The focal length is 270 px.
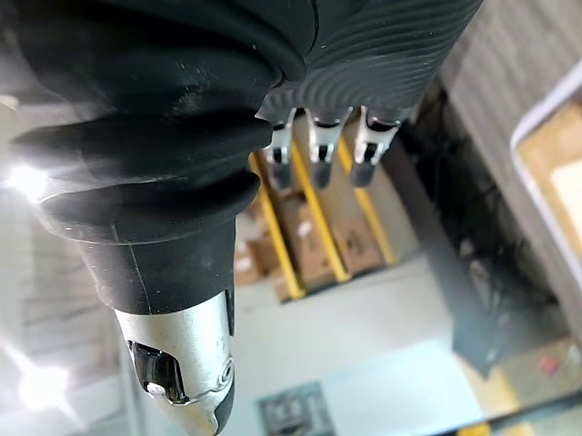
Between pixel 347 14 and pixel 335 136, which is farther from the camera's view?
pixel 335 136

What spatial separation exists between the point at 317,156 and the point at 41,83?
15.0cm

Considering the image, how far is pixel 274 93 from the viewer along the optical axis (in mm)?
72

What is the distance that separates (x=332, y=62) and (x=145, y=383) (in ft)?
0.358

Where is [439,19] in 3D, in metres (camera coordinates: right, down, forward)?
(0.035, -0.047, 0.061)

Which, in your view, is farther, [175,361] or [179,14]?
[175,361]

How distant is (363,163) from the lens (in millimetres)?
176

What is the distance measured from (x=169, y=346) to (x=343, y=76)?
0.094 m

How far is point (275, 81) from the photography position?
0.200 ft

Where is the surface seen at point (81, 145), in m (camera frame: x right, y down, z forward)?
(-0.036, -0.015, 0.049)

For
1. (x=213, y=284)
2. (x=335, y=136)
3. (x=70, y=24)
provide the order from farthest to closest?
(x=335, y=136), (x=213, y=284), (x=70, y=24)

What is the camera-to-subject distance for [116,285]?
0.072 meters

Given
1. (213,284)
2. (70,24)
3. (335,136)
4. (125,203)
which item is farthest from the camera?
(335,136)

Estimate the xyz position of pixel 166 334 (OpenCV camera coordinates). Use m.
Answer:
(-0.035, 0.031, 0.081)

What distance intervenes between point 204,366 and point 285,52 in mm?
92

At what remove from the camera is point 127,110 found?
0.048 meters

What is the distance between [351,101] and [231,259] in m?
0.066

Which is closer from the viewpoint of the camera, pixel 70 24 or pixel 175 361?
pixel 70 24

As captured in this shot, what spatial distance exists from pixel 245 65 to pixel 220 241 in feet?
0.142

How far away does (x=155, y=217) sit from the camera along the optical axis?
6.0 cm

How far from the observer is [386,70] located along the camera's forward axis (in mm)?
77

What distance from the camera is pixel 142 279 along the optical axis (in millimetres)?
71

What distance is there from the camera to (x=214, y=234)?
2.88 inches
